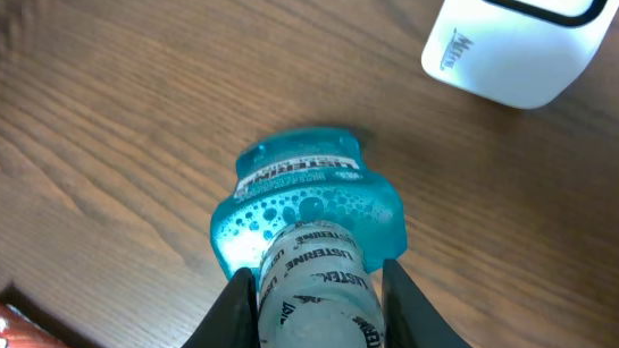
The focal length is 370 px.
> Could you check which is nearer to the camera, the white scanner at (528,17) or the blue bottle at (307,205)?
[A] the blue bottle
[B] the white scanner
A
> Can you tell how far the point at (207,174) is from the camera?
[A] 505mm
[B] 135mm
[C] 261mm
C
> Compute the depth of the point at (200,245) in camera coordinates.
[A] 140mm
[B] 251mm
B
> Give the depth of the point at (74,186) relative to the camera.
[A] 178mm
[B] 265mm
B
> In this picture, how far from the camera is the point at (554,327)?
[A] 228mm
[B] 329mm
A
